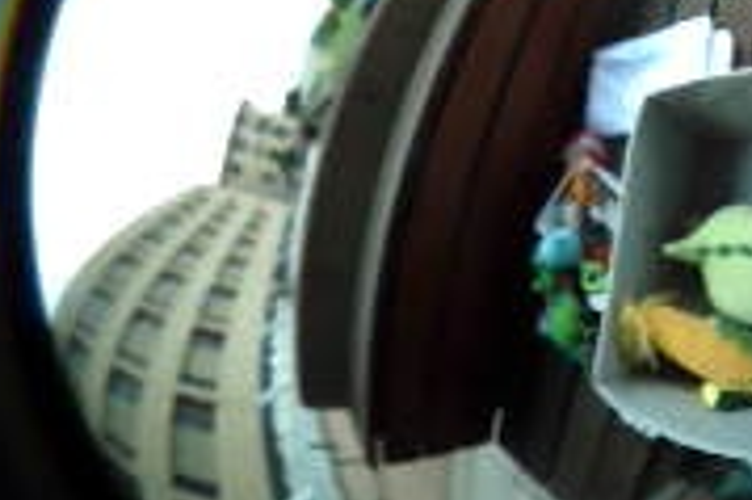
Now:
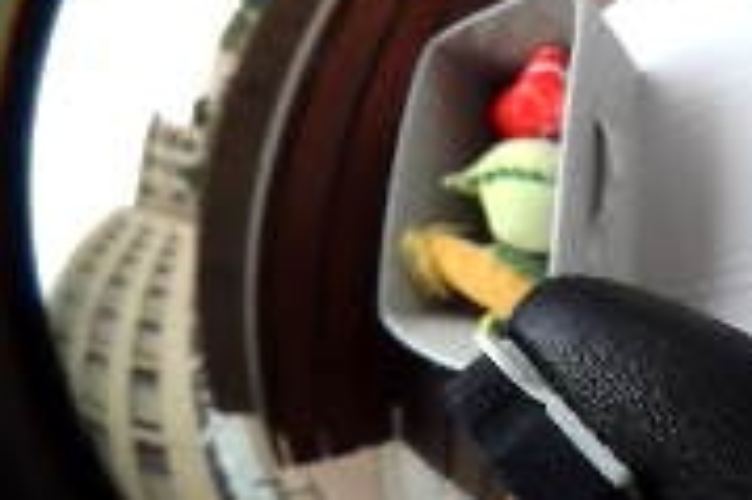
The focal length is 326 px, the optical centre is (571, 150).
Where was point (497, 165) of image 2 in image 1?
[731, 240]
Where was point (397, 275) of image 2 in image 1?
[608, 344]
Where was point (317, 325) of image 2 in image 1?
[435, 338]
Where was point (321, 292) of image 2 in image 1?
[443, 306]
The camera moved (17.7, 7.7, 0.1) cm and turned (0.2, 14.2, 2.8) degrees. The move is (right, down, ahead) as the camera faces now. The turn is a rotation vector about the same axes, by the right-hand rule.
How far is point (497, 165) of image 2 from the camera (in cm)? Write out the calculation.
Match in image 1: (731, 240)
Lens distortion: too large to triangulate
Estimated depth ~ 36.5 cm
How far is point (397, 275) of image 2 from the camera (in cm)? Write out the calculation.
Match in image 1: (608, 344)
Lens distortion: too large to triangulate
Estimated depth ~ 34.0 cm
